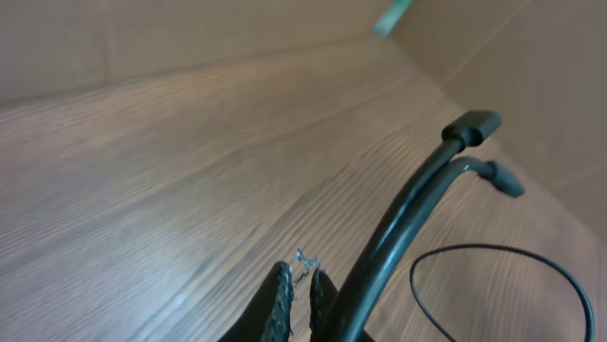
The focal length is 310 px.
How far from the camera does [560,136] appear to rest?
707 mm

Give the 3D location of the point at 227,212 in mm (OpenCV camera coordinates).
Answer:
(-90, 47, 359)

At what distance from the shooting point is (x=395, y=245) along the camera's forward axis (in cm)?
7.0

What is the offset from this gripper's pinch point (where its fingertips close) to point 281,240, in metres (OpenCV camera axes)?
(-0.027, 0.049, 0.273)

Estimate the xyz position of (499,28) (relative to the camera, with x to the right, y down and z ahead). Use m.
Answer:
(0.449, -0.328, 0.702)

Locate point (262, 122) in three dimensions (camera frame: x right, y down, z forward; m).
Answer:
(-0.063, -0.074, 0.464)

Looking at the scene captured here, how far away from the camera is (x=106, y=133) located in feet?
1.14

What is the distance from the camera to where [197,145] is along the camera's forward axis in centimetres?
39.1

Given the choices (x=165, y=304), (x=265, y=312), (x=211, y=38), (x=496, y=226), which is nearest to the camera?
(x=265, y=312)

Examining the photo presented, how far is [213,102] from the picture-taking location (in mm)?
445

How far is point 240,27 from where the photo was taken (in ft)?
1.55

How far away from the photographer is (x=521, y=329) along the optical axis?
1.507 ft

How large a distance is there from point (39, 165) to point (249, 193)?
213 mm

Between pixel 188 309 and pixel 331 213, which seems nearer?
pixel 188 309

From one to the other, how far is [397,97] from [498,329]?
1.554 feet

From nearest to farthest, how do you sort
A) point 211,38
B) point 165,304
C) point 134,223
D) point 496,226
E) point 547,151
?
point 165,304, point 134,223, point 211,38, point 496,226, point 547,151

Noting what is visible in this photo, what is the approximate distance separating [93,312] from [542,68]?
89.4 cm

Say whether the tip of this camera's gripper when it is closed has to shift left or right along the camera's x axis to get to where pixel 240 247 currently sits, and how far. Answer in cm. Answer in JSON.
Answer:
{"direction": "left", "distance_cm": 7.0}

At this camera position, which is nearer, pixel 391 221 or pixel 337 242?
pixel 391 221

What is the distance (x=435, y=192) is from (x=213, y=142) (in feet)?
1.19

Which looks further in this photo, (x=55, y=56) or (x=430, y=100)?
(x=430, y=100)

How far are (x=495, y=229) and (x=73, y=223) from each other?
647 millimetres

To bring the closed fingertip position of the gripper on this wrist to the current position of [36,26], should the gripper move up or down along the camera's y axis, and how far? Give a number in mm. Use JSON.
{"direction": "up", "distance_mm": 170}

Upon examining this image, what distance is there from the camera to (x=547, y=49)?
2.170 ft

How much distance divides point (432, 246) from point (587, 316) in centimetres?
34.6

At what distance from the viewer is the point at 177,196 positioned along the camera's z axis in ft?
1.13

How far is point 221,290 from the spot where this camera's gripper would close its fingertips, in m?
0.24
